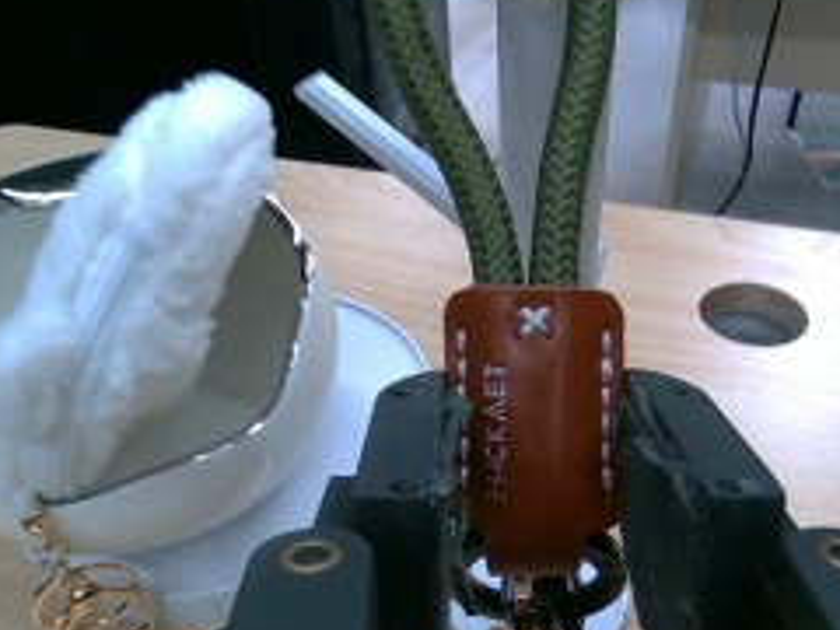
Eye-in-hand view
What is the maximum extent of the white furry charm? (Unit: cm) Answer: 12 centimetres
